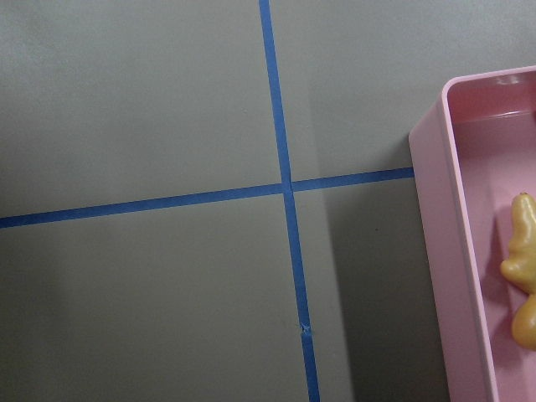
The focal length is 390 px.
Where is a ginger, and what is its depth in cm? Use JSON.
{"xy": [523, 268], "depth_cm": 34.1}
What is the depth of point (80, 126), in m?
0.389
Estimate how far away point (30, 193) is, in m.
0.385
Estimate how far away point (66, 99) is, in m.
0.391
